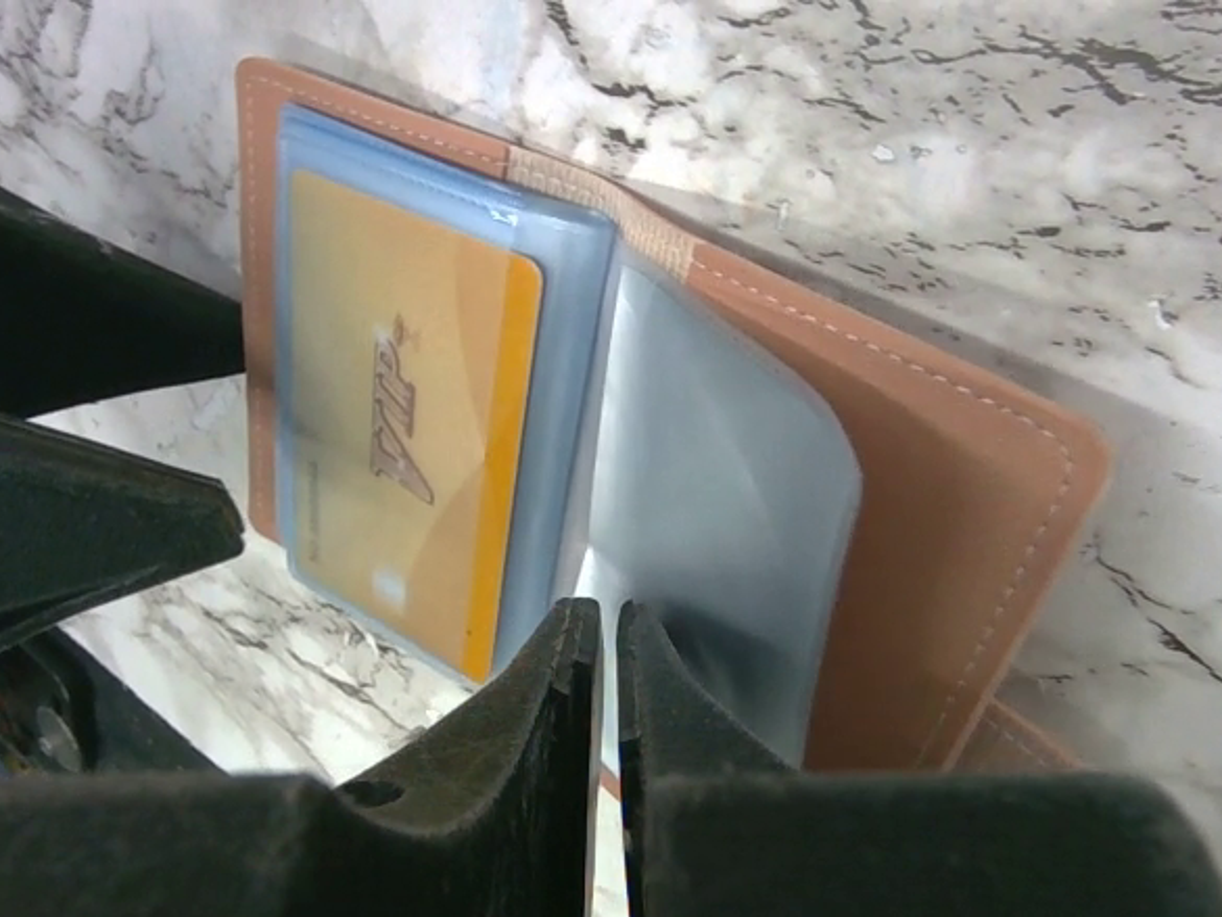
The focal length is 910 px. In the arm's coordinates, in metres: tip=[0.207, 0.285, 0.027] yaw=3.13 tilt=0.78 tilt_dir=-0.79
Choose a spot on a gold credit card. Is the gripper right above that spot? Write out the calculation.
Gold credit card: pixel (416, 297)
Spot straight below the gripper: (658, 589)
Gap right in the picture ≈ -0.037 m
Gap up in the picture ≈ 0.051 m
Picture right, in the arm's axes = (cos(yaw), sin(yaw)) = (cos(3.13), sin(3.13)) = (-1.000, 0.012)
Picture up, in the arm's axes = (-sin(yaw), cos(yaw)) = (-0.012, -1.000)
Move = gap right · picture right + gap up · picture up = -0.037 · (-1.000, 0.012) + 0.051 · (-0.012, -1.000) = (0.036, -0.051) m
Target = tip + move = (0.207, 0.285) + (0.036, -0.051) = (0.243, 0.234) m
Distance to move = √(0.036² + (-0.051)²) = 0.062 m
Lined up (within 0.02 m)? 0.062 ≥ 0.02, so no
